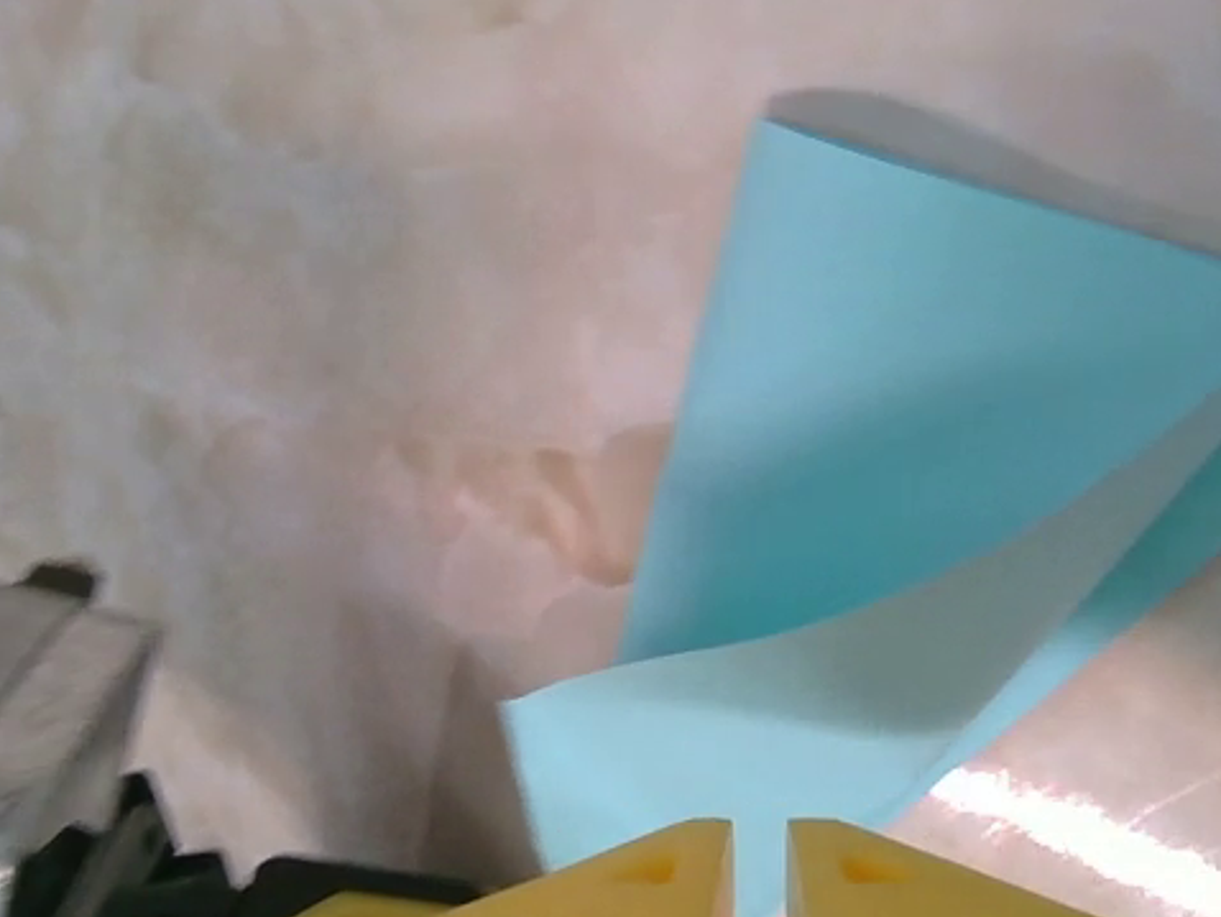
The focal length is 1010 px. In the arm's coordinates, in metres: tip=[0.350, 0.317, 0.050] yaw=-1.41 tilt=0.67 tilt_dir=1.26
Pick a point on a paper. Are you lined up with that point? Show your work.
Paper: pixel (964, 392)
Where the gripper would land if lowered vertically: (936, 732)
Gap right in the image: about 0.002 m
Gap up in the image: about 0.042 m
Image right, in the arm's axes = (cos(yaw), sin(yaw)) = (cos(-1.41), sin(-1.41)) = (0.160, -0.987)
Image up, in the arm's axes = (-sin(yaw), cos(yaw)) = (0.987, 0.160)
Move = gap right * image right + gap up * image up = 0.002 * (0.160, -0.987) + 0.042 * (0.987, 0.160) = (0.042, 0.005) m
Target = tip + move = (0.350, 0.317) + (0.042, 0.005) = (0.392, 0.322) m
Length of the move = sqrt(0.042^2 + 0.005^2) = 0.042 m
Lined up (within 0.02 m)? 0.042 >= 0.02, so no
